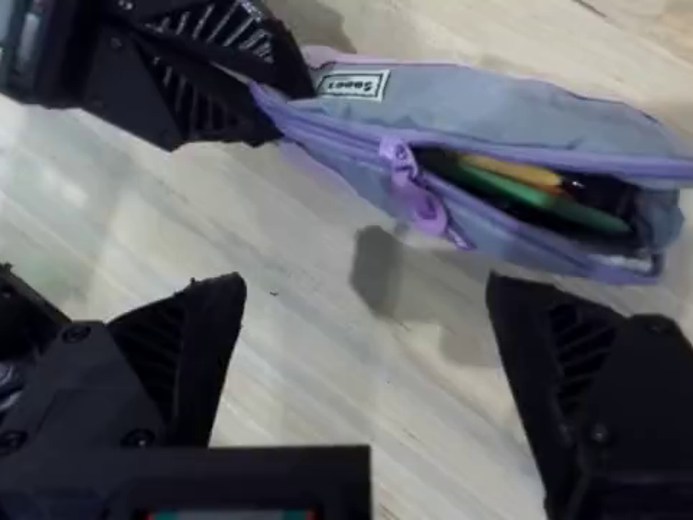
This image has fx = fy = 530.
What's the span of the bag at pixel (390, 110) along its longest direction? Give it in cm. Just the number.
20.0
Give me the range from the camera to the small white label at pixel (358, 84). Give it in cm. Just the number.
26.4
